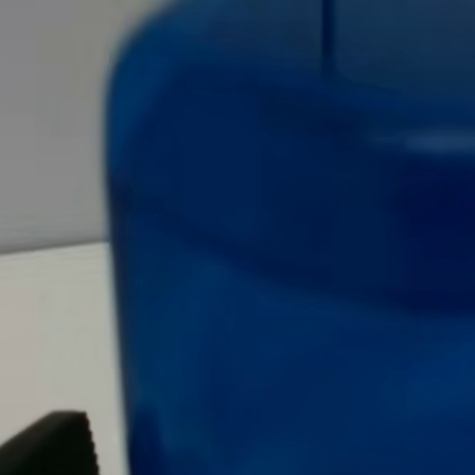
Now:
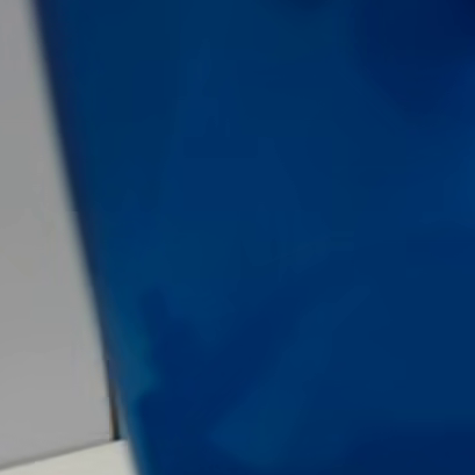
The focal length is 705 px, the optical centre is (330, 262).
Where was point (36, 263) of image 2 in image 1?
out of view
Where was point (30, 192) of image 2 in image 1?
out of view
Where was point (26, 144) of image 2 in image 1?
out of view
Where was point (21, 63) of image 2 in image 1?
out of view
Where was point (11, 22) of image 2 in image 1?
out of view
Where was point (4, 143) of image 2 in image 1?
out of view
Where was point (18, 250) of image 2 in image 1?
out of view
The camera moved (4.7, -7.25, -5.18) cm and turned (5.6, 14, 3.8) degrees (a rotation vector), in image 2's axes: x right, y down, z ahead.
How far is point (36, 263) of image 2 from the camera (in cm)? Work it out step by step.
In image 1: out of view, so can't triangulate
Depth ≈ 29.3 cm
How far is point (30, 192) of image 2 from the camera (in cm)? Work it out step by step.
In image 1: out of view, so can't triangulate
Depth ≈ 27.6 cm
